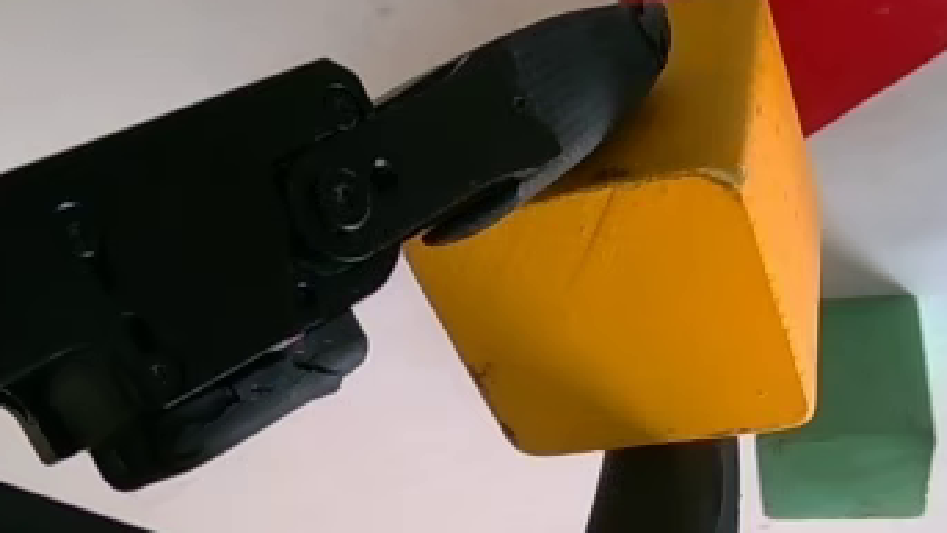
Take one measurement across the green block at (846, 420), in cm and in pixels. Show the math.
Actual span ≈ 6.2 cm
Edge pixels: (846, 302), (846, 517)
Span in pixels = 517 − 302 = 215 px
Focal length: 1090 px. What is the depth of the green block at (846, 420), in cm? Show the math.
Distance = focal length × actual span / span in pixels = 1090 × 6.2 / 215 = 31.4 cm
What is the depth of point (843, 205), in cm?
28.4
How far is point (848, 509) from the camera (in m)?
0.315
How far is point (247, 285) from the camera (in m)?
0.090
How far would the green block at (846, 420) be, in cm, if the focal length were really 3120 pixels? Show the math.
Distance = focal length × actual span / span in pixels = 3120 × 6.2 / 215 = 90.0 cm
